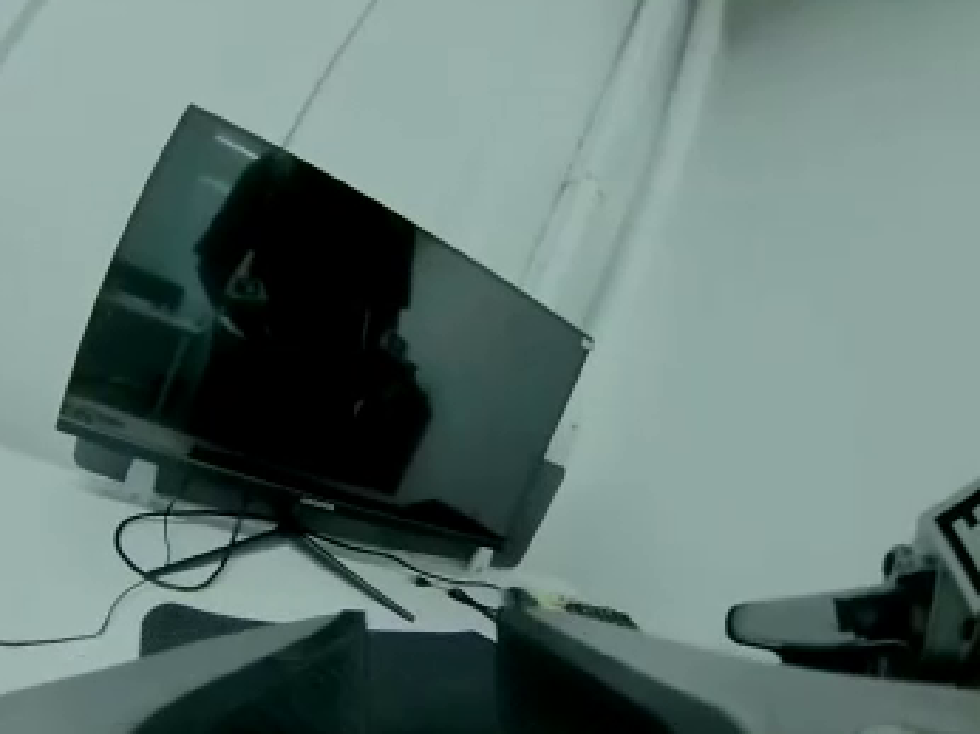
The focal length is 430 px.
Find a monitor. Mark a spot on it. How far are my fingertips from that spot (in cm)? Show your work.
Where the fingertips would meet: pixel (469, 598), depth ~ 11.0 cm
Monitor: pixel (287, 341), depth ~ 45.6 cm
Ahead = object depth - fingertip depth = 45.6 - 11.0 = 34.6 cm
Right of the fingertips ~ -17.7 cm
Down from the fingertips ~ -12.1 cm
Total distance = sqrt(ahead**2 + right**2 + down**2) = sqrt(34.6**2 + (-17.7)**2 + (-12.1)**2) = 40.7 cm
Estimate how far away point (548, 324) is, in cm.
60.4
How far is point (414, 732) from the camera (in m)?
0.345
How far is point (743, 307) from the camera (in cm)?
91.1
